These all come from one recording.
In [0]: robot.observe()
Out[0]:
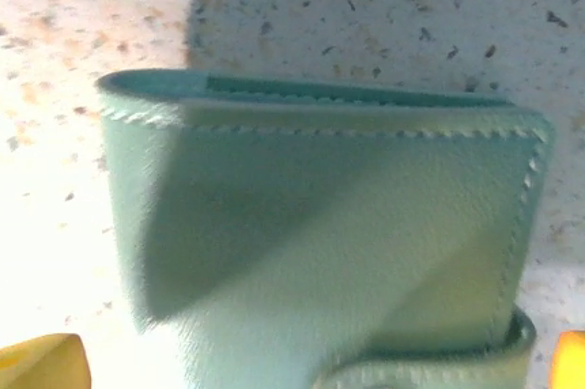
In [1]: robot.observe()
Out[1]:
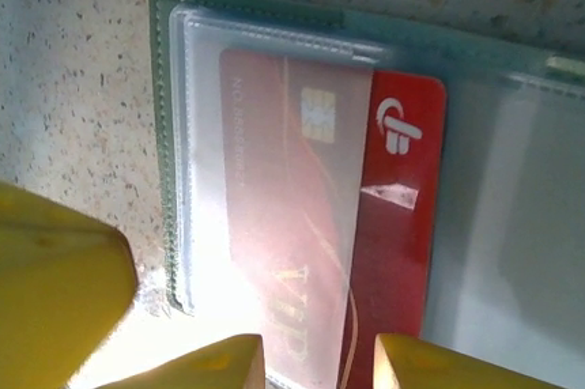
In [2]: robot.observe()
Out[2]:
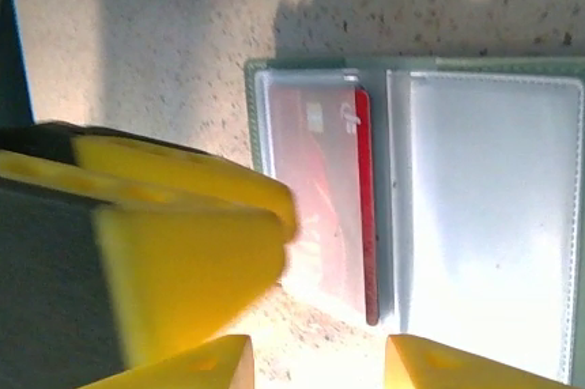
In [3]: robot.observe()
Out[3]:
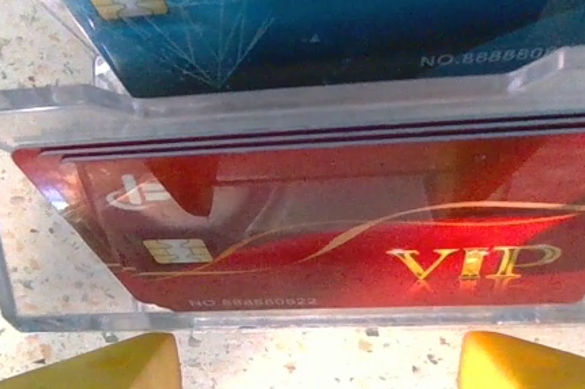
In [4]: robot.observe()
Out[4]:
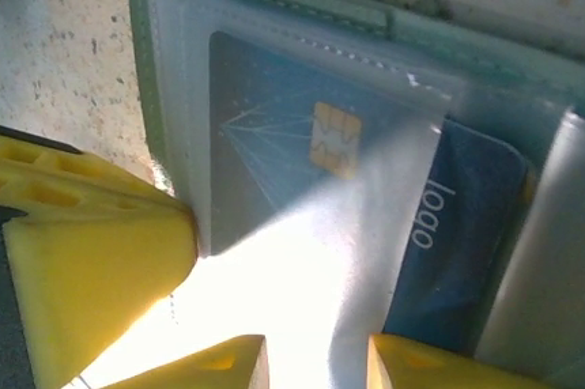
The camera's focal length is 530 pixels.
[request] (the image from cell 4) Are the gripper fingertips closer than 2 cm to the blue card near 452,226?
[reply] No
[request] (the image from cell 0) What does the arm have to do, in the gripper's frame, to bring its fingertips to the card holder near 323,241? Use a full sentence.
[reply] The card holder near 323,241 is 0.1 cm right, 2.4 cm up and 0.2 cm forward.
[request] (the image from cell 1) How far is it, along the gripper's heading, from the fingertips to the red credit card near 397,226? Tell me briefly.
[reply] It's 2.2 cm.
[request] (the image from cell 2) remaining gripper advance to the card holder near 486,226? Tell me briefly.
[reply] It's 5.9 cm.
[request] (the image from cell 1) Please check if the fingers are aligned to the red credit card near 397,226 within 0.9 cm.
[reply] No
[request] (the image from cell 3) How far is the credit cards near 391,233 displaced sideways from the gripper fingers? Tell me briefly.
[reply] It's 1.2 cm right.
